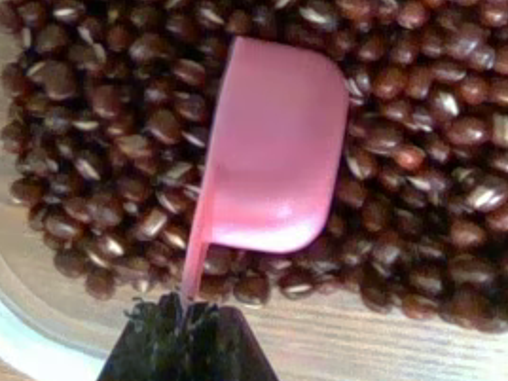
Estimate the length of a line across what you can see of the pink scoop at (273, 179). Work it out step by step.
Physical size ≈ 2.6 cm
Endpoints: (205, 166), (332, 191)
Size in pixels = √((332 − 205)² + (191 − 166)²) = 129 px
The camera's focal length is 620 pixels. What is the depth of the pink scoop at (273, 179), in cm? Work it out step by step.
Distance = focal length × physical size / size in pixels = 620 × 2.6 / 129 = 12.5 cm
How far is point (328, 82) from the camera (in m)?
0.120
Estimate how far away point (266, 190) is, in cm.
11.5
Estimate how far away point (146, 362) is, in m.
0.071
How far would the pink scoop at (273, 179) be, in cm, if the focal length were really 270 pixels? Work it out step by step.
Distance = focal length × physical size / size in pixels = 270 × 2.6 / 129 = 5.4 cm
